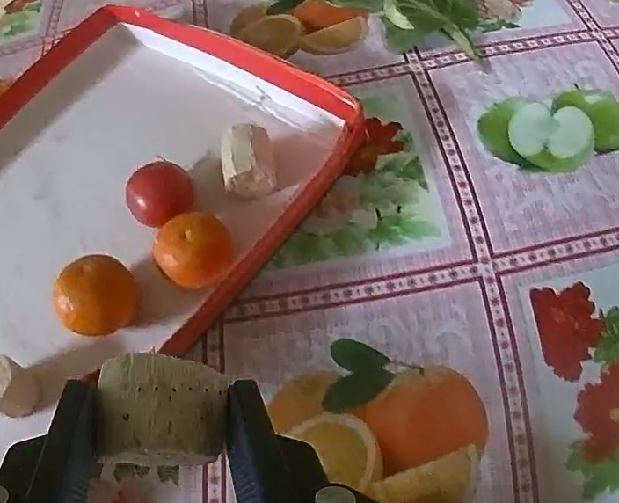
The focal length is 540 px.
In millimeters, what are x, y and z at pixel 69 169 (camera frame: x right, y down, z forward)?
(-132, -47, 278)

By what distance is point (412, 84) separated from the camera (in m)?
0.28

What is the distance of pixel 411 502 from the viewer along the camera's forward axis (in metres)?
0.18

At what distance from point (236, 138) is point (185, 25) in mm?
93

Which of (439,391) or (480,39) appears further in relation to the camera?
(480,39)

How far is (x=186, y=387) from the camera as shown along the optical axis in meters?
0.11

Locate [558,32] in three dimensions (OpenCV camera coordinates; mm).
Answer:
(154, -123, 276)

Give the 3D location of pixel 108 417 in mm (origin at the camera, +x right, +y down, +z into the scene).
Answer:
(-40, 34, 101)

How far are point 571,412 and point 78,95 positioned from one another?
12.55 inches

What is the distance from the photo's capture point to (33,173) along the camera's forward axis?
281 mm

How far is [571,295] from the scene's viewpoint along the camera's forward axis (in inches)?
8.26

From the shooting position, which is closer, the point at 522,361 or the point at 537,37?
the point at 522,361

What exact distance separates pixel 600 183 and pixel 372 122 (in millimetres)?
119

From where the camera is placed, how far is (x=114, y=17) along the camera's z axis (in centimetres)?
31.3

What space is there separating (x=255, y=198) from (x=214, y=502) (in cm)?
13.6

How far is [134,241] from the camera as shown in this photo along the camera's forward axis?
9.78 inches

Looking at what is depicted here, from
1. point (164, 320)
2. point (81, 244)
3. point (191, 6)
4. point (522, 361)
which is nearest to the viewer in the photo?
point (522, 361)

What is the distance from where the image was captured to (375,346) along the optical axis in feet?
0.71

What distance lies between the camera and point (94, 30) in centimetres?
31.0

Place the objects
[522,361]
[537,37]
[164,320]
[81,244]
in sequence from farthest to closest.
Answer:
[537,37]
[81,244]
[164,320]
[522,361]

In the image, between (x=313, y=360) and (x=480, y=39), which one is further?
(x=480, y=39)

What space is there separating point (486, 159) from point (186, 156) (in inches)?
5.91

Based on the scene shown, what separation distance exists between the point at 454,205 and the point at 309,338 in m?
0.09
